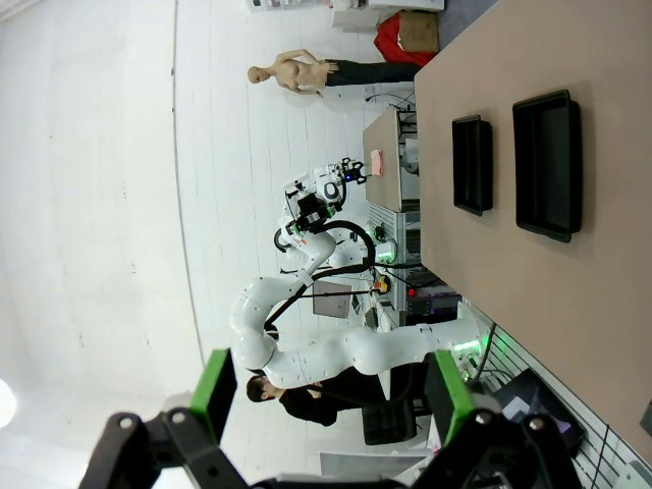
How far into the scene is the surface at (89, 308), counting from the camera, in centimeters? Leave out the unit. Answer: 333.9
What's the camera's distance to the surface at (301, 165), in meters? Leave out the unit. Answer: 3.482
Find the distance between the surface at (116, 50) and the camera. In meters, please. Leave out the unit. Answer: 2.932
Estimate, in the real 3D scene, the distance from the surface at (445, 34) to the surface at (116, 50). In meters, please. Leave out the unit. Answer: 3.234
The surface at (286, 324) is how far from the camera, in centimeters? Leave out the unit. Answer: 355.0
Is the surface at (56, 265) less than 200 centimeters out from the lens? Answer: No.
